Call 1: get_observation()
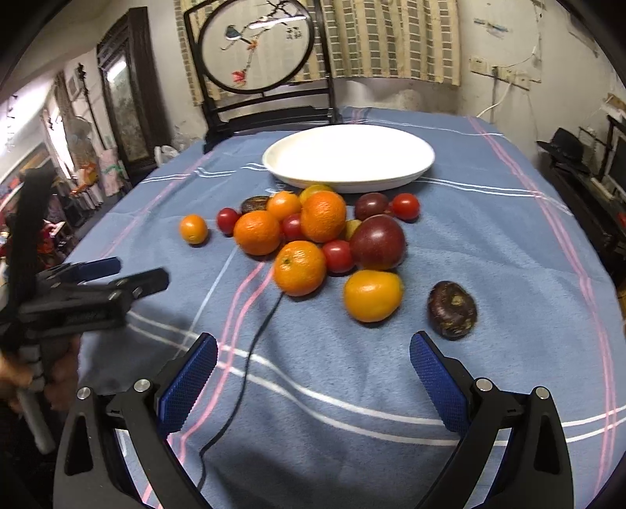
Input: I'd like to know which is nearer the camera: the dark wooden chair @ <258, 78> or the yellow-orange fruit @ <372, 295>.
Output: yellow-orange fruit
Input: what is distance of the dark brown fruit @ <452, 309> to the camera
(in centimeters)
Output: 14.2
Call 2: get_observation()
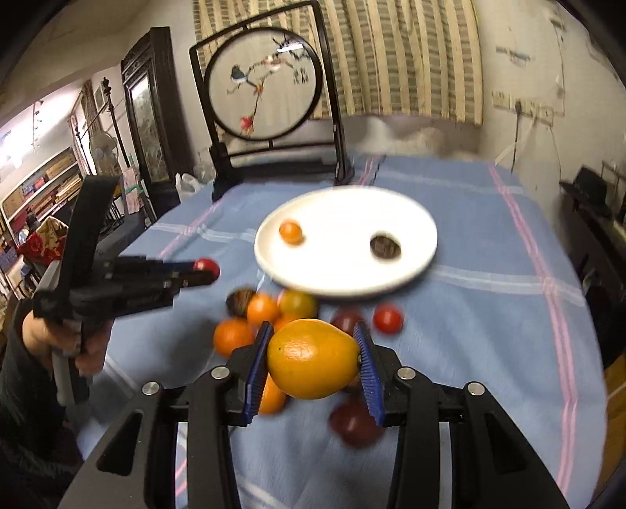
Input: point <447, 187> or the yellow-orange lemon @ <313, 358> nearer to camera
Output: yellow-orange lemon @ <313, 358>
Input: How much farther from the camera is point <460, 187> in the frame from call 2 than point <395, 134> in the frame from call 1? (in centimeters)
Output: 7.8
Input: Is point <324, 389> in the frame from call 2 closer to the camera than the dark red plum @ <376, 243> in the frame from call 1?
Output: yes
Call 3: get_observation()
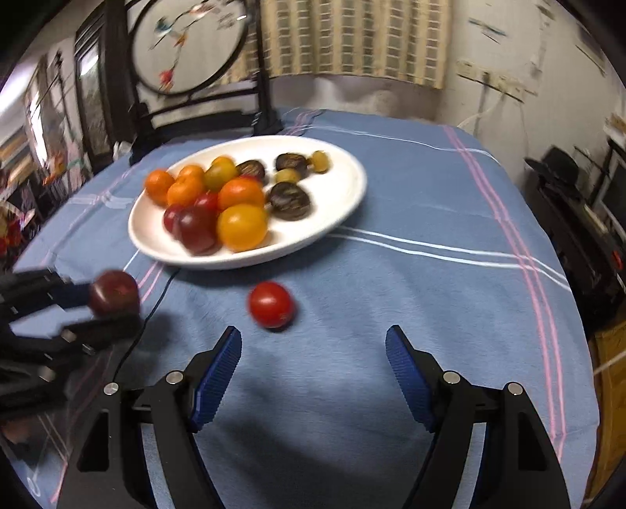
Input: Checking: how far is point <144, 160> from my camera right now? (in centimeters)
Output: 40.4
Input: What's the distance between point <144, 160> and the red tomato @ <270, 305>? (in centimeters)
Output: 51.7
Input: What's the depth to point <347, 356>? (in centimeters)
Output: 13.8
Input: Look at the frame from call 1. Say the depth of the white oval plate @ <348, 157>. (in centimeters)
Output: 36.1
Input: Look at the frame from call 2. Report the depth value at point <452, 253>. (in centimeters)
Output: 29.9
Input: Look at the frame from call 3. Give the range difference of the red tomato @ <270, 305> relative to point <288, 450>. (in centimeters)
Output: 4.0
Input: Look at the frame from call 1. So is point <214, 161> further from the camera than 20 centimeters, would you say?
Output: yes
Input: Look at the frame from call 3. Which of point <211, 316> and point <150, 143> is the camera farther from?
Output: point <150, 143>
